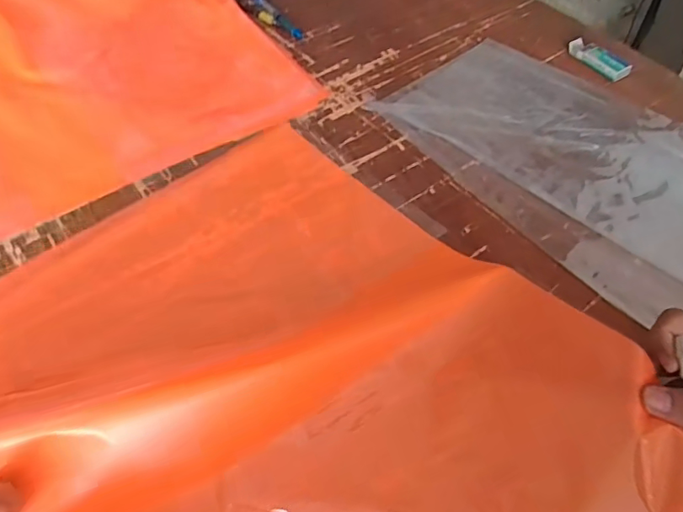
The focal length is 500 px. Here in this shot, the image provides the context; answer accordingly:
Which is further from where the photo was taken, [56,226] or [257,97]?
[257,97]

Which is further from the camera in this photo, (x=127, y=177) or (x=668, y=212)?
(x=127, y=177)

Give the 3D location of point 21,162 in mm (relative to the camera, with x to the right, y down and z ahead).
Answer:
(-293, -86, 508)

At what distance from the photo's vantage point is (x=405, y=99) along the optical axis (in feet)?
1.788

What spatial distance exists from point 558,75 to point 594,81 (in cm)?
4.5

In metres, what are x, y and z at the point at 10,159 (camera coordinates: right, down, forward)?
(-0.305, -0.090, 0.512)

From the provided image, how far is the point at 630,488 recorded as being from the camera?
0.822 feet

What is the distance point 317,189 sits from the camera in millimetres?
476

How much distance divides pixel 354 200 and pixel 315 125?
121 millimetres

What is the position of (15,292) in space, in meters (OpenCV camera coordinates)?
(-0.255, 0.029, 0.433)

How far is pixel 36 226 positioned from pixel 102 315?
0.410 ft

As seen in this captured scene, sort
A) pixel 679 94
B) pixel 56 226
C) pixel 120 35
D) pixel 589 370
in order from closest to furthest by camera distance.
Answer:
pixel 589 370 < pixel 56 226 < pixel 679 94 < pixel 120 35

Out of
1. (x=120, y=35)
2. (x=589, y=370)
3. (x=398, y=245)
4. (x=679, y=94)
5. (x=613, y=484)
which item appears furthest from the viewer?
(x=120, y=35)

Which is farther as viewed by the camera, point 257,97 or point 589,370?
point 257,97

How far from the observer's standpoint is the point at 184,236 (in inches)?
17.99

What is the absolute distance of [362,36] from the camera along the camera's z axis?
630 mm

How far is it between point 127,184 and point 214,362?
0.215m

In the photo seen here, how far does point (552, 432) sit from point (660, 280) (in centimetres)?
20.2

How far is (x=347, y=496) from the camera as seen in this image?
31.7 cm

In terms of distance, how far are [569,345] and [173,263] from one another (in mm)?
318

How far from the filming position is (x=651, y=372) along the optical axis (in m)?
0.267

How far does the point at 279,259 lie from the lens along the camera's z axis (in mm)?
429

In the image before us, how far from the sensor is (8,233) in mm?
473
